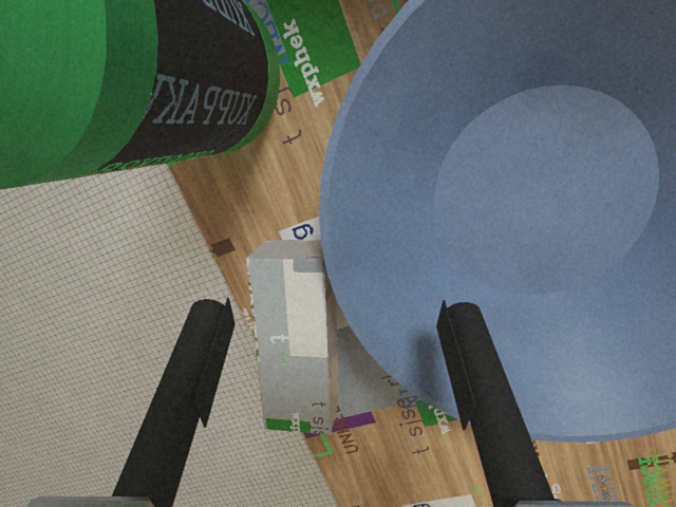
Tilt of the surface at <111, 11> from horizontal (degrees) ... 90°
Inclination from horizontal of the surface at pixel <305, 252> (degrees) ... 90°
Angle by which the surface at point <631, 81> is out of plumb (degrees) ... 45°
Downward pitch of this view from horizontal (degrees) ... 70°
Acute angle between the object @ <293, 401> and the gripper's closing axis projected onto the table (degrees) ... 88°
